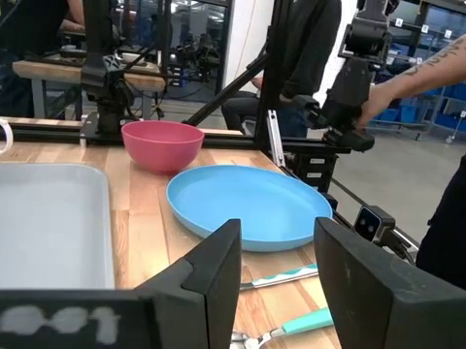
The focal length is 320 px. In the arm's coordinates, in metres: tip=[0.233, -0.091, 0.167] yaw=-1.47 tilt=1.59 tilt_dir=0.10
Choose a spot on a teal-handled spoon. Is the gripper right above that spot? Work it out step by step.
Teal-handled spoon: pixel (316, 320)
Going straight down, the gripper lands: below the picture
Offset right in the picture ≈ 0.080 m
Offset up in the picture ≈ 0.151 m
Picture right, in the arm's axes = (cos(yaw), sin(yaw)) = (cos(-1.47), sin(-1.47)) = (0.101, -0.995)
Picture up, in the arm's axes = (-sin(yaw), cos(yaw)) = (0.995, 0.101)
Move = offset right · picture right + offset up · picture up = 0.080 · (0.101, -0.995) + 0.151 · (0.995, 0.101) = (0.158, -0.064) m
Goal = tip + move = (0.233, -0.091) + (0.158, -0.064) = (0.391, -0.155) m
Distance to move = √(0.158² + (-0.064)²) = 0.170 m
Lined up (within 0.02 m)? 0.170 ≥ 0.02, so no
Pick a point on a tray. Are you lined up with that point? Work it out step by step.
Tray: pixel (27, 240)
Going straight down, the gripper lands: below the picture
Offset right in the picture ≈ -0.248 m
Offset up in the picture ≈ 0.219 m
Picture right, in the arm's axes = (cos(yaw), sin(yaw)) = (cos(-1.47), sin(-1.47)) = (0.101, -0.995)
Picture up, in the arm's axes = (-sin(yaw), cos(yaw)) = (0.995, 0.101)
Move = offset right · picture right + offset up · picture up = -0.248 · (0.101, -0.995) + 0.219 · (0.995, 0.101) = (0.193, 0.269) m
Goal = tip + move = (0.233, -0.091) + (0.193, 0.269) = (0.426, 0.178) m
Distance to move = √(0.193² + 0.269²) = 0.331 m
Lined up (within 0.02 m)? 0.331 ≥ 0.02, so no
